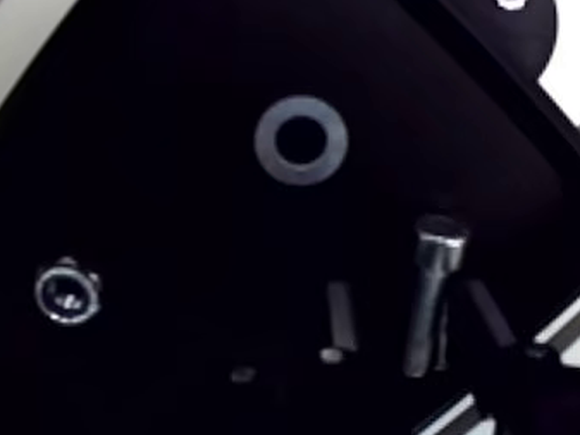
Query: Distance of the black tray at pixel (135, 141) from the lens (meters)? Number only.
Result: 0.165
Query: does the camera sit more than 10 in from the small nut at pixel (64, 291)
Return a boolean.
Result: false
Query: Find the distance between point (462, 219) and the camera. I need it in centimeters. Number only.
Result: 17.6
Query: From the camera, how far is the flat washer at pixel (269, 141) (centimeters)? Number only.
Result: 16.6
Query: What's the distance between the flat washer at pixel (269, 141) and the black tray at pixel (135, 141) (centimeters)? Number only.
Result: 3.4
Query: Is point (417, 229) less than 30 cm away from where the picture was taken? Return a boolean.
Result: true
